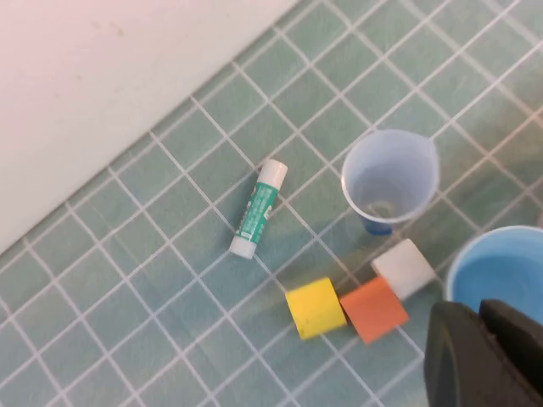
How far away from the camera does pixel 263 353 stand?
1.322 ft

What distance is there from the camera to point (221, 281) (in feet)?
1.380

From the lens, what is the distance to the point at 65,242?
0.448 meters

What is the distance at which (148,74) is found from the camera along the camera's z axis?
16.06 inches

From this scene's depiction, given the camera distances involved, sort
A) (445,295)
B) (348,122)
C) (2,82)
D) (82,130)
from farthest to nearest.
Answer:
(348,122)
(82,130)
(445,295)
(2,82)

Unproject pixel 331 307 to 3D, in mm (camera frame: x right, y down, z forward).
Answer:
(42, 70, 367)

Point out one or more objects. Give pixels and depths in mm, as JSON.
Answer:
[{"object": "light blue cup", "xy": [500, 266], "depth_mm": 373}]

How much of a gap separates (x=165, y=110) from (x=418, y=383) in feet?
1.002

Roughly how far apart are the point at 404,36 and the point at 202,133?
19.4 centimetres

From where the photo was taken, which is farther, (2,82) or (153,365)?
(153,365)

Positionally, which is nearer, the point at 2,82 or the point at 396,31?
the point at 2,82

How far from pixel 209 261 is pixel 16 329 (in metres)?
0.173

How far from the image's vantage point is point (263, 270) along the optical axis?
418mm

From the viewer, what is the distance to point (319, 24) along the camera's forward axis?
0.461 m

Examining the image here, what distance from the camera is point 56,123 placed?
0.382 m

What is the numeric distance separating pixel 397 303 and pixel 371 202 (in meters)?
0.085

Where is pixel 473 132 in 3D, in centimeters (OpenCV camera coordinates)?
(16.2, -6.2, 42.1)

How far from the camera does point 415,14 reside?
17.77 inches
